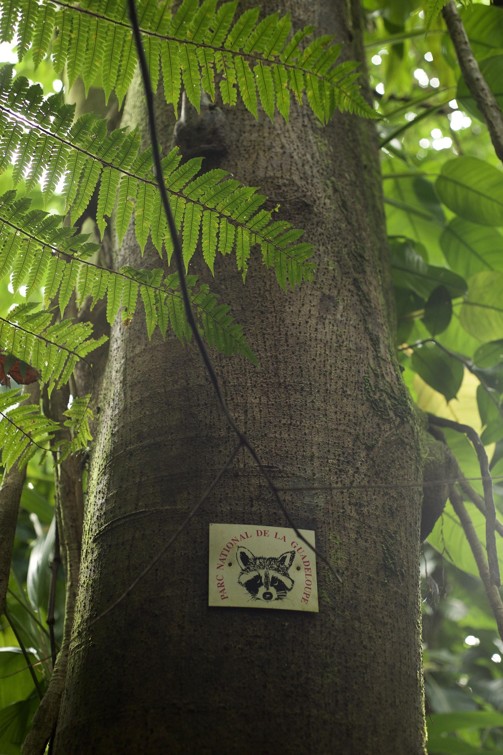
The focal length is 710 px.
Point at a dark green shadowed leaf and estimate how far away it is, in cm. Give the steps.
Position in the image: (438, 370)
Edges: (414, 349), (458, 389)
Span in the image = √((458 - 414)² + (389 - 349)²) = 59 px
Actual span ≈ 10.0 cm
Depth = focal length · actual span / span in the image = 710 · 10.0 / 59 = 120.3 cm
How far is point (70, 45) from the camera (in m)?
0.688
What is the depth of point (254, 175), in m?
0.856
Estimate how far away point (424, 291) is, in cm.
125.5
